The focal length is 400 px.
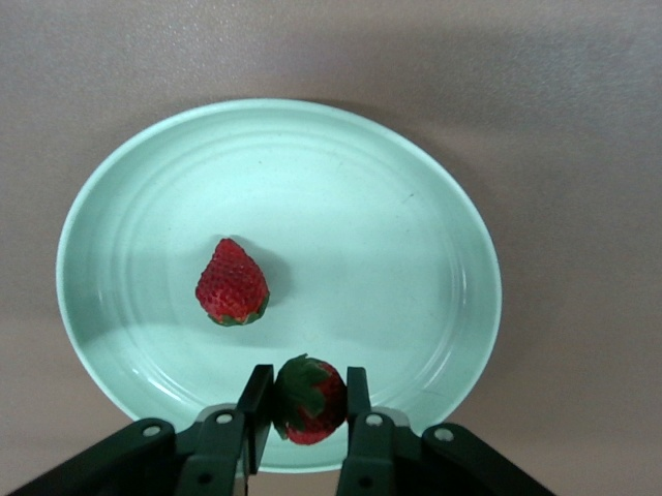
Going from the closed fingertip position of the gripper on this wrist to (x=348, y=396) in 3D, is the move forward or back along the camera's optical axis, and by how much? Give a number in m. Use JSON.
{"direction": "back", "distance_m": 0.028}

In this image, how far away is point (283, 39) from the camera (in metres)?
0.155

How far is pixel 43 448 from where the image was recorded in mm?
255

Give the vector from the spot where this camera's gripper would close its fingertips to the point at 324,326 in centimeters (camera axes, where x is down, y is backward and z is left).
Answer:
(-2.4, -4.3, -0.5)

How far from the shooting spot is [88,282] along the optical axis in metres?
0.182

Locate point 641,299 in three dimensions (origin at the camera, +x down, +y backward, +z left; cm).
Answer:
(2.4, -20.7, -16.1)

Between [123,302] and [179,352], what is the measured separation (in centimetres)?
4.0

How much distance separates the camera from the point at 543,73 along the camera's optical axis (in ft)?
0.526

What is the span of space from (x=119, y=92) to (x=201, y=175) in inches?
1.81

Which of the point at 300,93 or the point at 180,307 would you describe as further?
the point at 180,307

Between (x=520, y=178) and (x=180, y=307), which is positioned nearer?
(x=520, y=178)

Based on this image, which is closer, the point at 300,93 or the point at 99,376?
the point at 300,93

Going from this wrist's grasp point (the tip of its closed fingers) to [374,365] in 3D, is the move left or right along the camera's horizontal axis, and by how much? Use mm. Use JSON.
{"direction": "right", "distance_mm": 32}

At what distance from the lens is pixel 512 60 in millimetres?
158

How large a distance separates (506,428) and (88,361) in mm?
239

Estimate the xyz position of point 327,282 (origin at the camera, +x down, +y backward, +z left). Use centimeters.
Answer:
(1.5, -19.7, 0.3)

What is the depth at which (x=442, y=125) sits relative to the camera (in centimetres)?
16.9

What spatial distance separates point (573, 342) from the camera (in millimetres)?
219

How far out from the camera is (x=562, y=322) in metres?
0.214

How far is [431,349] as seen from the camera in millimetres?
207

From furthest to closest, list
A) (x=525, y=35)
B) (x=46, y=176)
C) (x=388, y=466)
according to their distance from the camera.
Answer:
1. (x=46, y=176)
2. (x=525, y=35)
3. (x=388, y=466)

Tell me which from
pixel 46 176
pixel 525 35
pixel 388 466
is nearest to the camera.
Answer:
pixel 388 466

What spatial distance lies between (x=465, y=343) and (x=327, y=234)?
3.41 inches

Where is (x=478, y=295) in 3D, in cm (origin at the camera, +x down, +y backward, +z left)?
(1.9, -18.2, -6.5)

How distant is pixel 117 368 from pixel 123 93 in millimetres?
132

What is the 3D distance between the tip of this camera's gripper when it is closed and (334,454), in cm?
8.1

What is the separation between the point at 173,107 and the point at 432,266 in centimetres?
13.4
